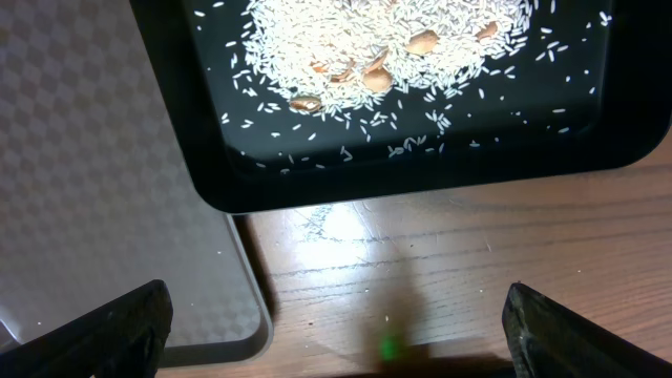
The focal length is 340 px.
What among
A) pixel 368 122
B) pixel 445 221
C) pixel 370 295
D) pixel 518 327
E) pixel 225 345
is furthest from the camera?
pixel 225 345

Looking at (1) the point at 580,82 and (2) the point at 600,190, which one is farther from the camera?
(2) the point at 600,190

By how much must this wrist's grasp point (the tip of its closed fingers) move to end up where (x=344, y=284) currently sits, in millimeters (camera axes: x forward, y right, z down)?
(192, 10, 47)

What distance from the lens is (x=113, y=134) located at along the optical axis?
24.9cm

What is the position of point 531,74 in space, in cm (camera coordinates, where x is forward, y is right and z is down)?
(20.7, 12.2, -6.9)

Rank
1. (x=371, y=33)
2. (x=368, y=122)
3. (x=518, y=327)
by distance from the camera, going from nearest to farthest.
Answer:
(x=518, y=327) < (x=371, y=33) < (x=368, y=122)

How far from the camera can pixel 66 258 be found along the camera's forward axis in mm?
300

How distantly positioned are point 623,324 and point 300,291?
0.269 m

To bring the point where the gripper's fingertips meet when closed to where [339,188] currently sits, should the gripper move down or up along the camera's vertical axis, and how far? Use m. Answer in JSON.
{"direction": "up", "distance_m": 0.034}

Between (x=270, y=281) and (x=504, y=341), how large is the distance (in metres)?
0.211

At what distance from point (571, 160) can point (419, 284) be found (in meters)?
0.143

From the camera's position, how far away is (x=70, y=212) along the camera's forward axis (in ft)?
0.917

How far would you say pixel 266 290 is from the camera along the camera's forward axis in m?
0.297

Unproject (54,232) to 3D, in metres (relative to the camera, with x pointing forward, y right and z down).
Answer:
(0.289, -0.239, 0.039)

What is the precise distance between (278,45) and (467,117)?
0.129m

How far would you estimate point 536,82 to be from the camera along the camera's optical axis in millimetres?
209

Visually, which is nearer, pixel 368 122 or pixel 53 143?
pixel 368 122

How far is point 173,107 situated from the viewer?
0.202m

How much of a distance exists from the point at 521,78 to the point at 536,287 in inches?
6.58

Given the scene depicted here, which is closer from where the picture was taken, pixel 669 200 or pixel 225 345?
pixel 669 200

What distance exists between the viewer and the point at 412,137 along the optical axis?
229 millimetres

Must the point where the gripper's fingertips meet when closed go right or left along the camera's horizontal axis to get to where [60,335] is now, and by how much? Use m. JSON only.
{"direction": "left", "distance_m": 0.049}

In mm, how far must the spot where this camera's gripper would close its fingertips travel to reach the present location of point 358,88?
159

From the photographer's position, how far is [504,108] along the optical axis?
217 mm

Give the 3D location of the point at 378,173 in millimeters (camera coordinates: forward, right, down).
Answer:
(231, 31, -9)

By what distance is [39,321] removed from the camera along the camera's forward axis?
0.335 metres

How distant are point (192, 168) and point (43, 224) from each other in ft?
0.587
